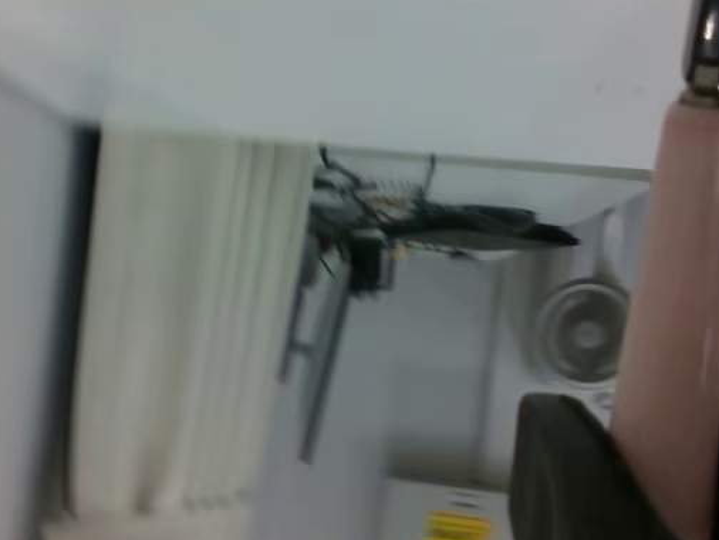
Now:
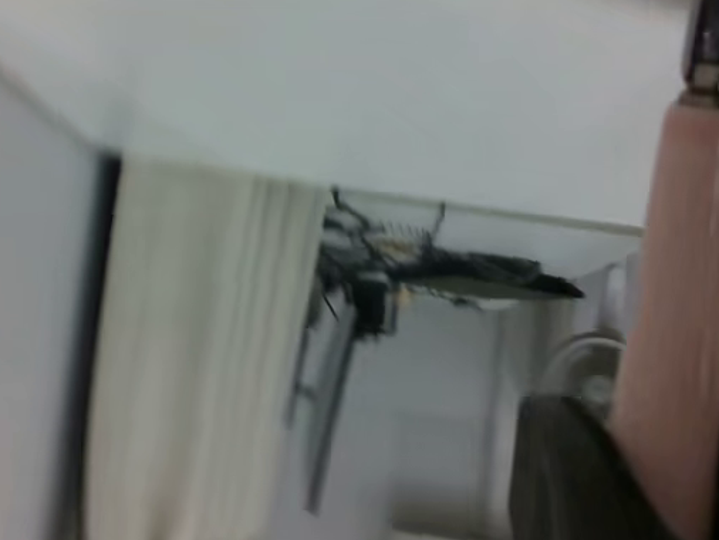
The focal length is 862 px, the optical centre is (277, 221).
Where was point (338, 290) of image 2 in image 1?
[333, 249]
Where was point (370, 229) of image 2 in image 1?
[361, 186]
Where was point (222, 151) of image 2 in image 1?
[202, 115]
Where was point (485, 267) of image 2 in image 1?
[479, 220]
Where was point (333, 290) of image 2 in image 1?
[328, 249]
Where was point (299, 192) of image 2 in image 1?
[285, 152]
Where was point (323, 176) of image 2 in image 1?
[307, 137]
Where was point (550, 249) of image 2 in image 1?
[545, 196]
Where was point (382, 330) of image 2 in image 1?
[379, 286]
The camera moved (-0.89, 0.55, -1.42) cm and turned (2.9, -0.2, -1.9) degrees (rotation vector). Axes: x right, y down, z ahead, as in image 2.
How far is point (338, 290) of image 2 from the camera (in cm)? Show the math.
Match in image 1: (333, 249)
Lens distortion: small
Without the rotation = (333, 249) rotated by (-2.9, 0.2, 1.9) degrees = (335, 295)
Disparity in y = 295 - 290 = 5 px, too small to triangulate
Estimated depth ≈ 191.9 cm
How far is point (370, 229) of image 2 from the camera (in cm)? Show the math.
Match in image 1: (361, 186)
Lens distortion: small
Without the rotation = (361, 186) rotated by (-2.9, 0.2, 1.9) degrees = (364, 232)
Disparity in x = 364 - 370 = -6 px, too small to triangulate
Estimated depth ≈ 130.5 cm
